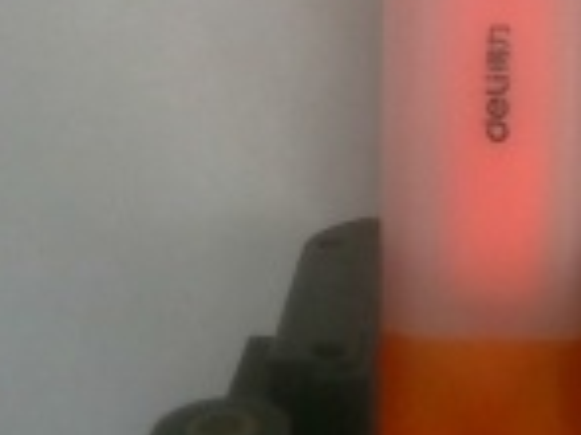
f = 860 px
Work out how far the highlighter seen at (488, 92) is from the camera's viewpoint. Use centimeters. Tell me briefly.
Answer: Maybe 8 cm.
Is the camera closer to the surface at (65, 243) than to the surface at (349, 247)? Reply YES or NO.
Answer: NO
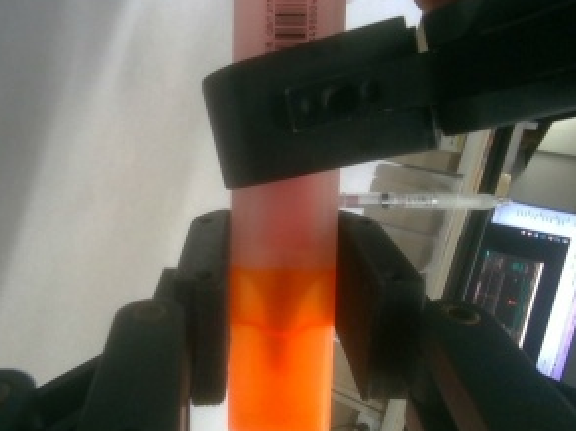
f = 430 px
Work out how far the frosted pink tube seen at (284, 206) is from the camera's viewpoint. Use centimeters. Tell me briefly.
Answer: Maybe 8 cm.
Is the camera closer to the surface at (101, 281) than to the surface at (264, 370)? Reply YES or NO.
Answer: NO
